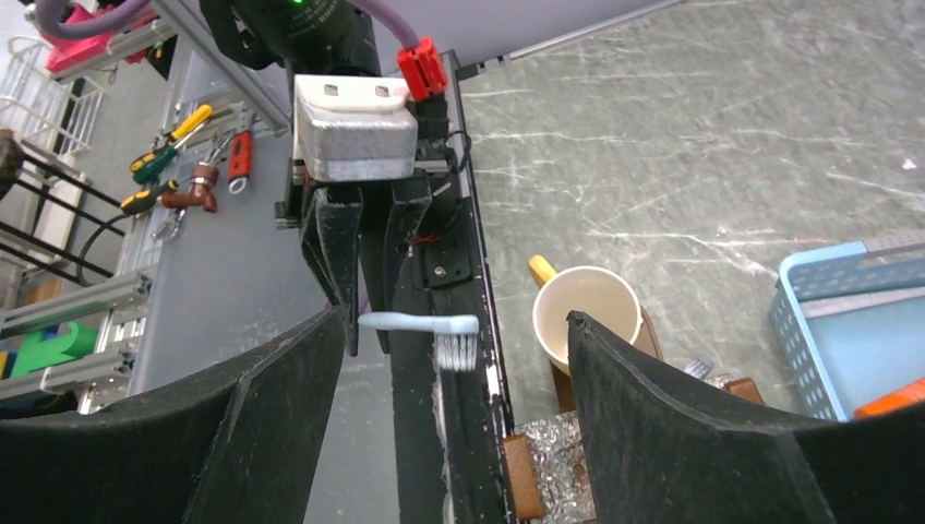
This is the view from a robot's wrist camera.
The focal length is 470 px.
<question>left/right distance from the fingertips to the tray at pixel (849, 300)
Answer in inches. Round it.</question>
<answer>Right 14 inches.</answer>
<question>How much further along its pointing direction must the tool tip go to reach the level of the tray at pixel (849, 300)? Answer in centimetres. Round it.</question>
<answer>Approx. 16 centimetres.</answer>
